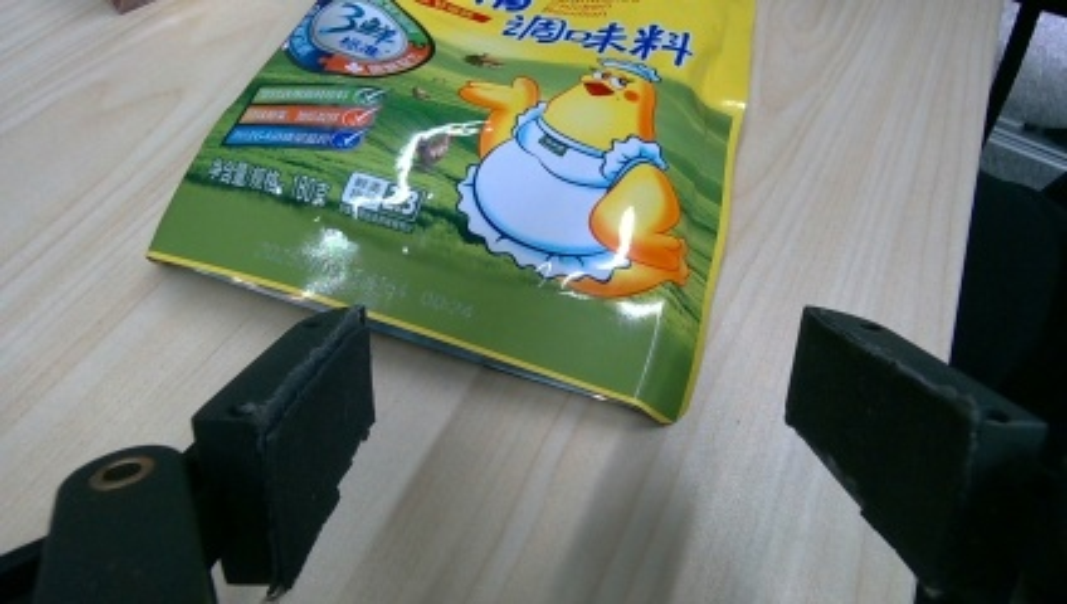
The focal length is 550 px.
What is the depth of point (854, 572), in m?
0.12
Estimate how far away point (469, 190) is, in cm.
13.6
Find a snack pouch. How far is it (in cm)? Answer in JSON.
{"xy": [461, 169], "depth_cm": 13.9}
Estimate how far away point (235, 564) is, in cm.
6.5
